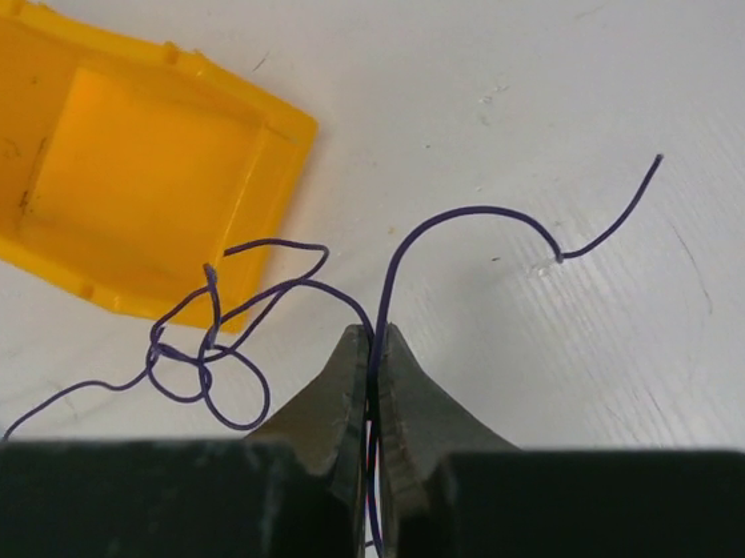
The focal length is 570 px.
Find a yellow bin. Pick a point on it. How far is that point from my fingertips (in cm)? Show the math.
Where the fingertips would meet: at (365, 329), depth ≈ 14.9 cm
Yellow bin: at (100, 160), depth ≈ 34.9 cm
Forward = object depth - fingertip depth = 34.9 - 14.9 = 20.0 cm
Right of the fingertips ≈ -16.3 cm
Down from the fingertips ≈ -7.9 cm
Total distance = √(forward² + right² + down²) = √(20.0² + (-16.3)² + (-7.9)²) = 27.0 cm
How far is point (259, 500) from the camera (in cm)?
3.1
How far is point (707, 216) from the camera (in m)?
0.28
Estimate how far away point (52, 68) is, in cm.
33.4
